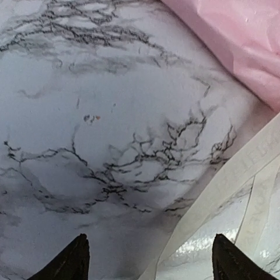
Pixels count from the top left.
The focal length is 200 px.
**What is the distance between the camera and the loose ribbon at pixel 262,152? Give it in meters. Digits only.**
0.123

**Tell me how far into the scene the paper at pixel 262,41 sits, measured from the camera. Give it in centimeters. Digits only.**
11.5

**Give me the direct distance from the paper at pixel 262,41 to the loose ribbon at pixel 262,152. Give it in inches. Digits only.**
3.3

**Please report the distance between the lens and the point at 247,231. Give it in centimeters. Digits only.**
12.8

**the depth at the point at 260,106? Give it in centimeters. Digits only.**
14.7

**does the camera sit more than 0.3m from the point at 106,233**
nope

